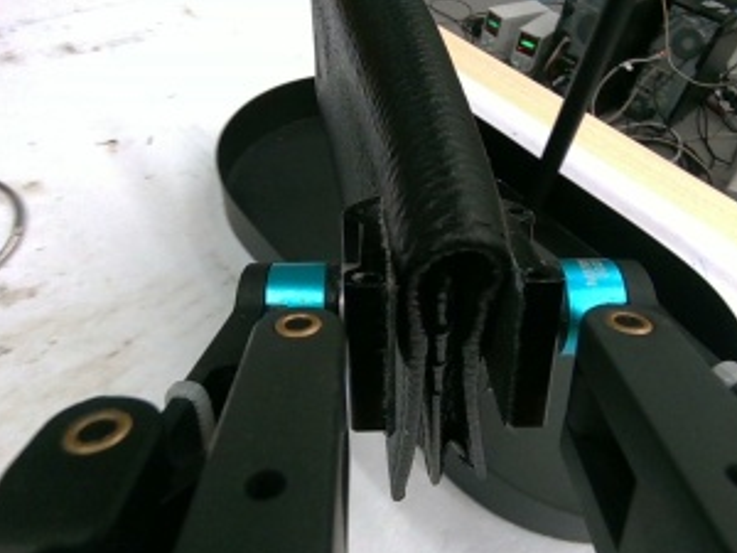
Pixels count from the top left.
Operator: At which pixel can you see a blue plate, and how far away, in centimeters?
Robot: I don't see a blue plate.
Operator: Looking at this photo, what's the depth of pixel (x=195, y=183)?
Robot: 30.6 centimetres.
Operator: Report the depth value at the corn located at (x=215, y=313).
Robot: I don't see the corn anywhere in the frame.
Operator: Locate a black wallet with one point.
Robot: (x=411, y=163)
